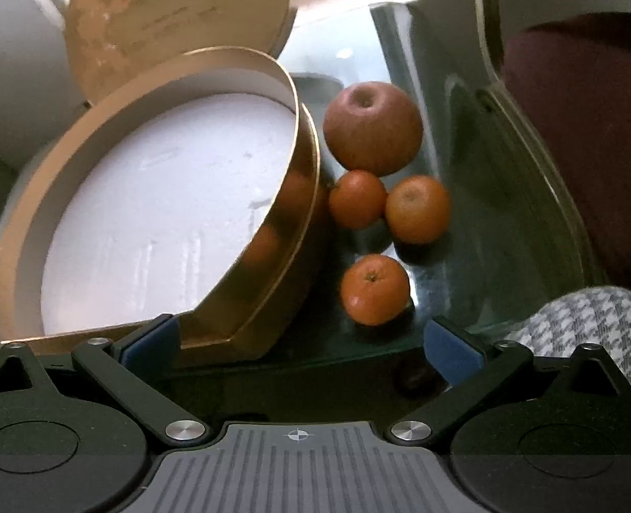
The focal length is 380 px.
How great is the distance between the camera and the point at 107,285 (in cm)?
32.0

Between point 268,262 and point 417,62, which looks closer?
point 268,262

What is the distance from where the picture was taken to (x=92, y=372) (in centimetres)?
7.3

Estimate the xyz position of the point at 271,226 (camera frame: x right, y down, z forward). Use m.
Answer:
(-0.025, -0.017, 0.218)

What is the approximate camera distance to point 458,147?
309 millimetres

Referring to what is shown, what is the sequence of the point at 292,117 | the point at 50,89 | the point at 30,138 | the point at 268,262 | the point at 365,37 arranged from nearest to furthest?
the point at 268,262 → the point at 292,117 → the point at 365,37 → the point at 50,89 → the point at 30,138

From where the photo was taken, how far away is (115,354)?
88 millimetres

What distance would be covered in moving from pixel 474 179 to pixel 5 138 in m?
0.815

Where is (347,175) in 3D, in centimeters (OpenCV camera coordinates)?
(2.3, -5.7, 26.3)

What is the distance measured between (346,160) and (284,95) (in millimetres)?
107

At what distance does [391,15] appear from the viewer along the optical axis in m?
0.444

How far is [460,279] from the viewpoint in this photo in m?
0.253

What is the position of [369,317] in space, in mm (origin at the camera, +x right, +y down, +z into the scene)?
(33, 38, 233)

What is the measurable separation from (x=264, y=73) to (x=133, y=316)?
0.246 meters

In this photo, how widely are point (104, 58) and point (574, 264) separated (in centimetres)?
59.1

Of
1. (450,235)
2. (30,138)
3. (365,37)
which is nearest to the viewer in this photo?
(450,235)

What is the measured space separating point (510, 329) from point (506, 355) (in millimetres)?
165

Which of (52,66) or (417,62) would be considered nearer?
(417,62)

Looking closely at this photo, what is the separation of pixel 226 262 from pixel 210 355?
2.88 inches

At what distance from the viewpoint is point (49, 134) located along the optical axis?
0.576 meters

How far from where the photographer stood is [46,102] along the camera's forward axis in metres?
0.515

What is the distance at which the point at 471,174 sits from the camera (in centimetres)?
29.2
